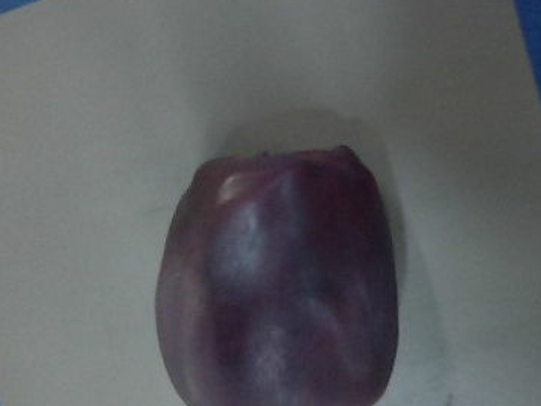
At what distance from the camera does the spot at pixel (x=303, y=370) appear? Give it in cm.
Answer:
Estimated at 21.2 cm.
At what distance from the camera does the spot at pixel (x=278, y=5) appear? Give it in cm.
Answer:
Estimated at 23.1 cm.
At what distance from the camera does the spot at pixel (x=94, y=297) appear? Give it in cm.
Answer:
Estimated at 26.4 cm.
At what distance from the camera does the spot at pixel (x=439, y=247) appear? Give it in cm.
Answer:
Estimated at 23.8 cm.
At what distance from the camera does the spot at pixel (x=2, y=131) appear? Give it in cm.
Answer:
Estimated at 25.6 cm.
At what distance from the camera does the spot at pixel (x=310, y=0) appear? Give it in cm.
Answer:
Estimated at 22.9 cm.
